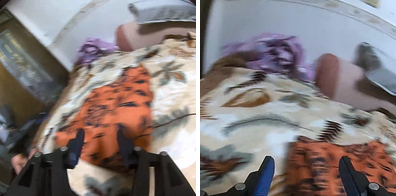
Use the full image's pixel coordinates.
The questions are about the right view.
Prompt: What is the distance between the camera and the leaf-patterned blanket @ (213, 137)?
A. 1.071 m
B. 0.277 m
C. 0.545 m
D. 0.141 m
Response: B. 0.277 m

Prompt: Checking: how far is point (241, 186) from the brown cushion @ (329, 74)?
A. 0.680 m
B. 0.430 m
C. 0.272 m
Response: A. 0.680 m

Prompt: Range to the crumpled purple garment @ (276, 52)?
A. 0.625 m
B. 1.823 m
C. 1.067 m
D. 3.113 m
Response: A. 0.625 m

Prompt: Is the brown cushion @ (329, 74) less than 1 m from the camera?
A. No
B. Yes
Response: B. Yes

Prompt: distance from camera to point (309, 29)?
A. 1.513 m
B. 0.862 m
Response: B. 0.862 m

Prompt: Which is the more faraway one, point (276, 39) or point (241, 186)?
A. point (276, 39)
B. point (241, 186)
Response: A. point (276, 39)

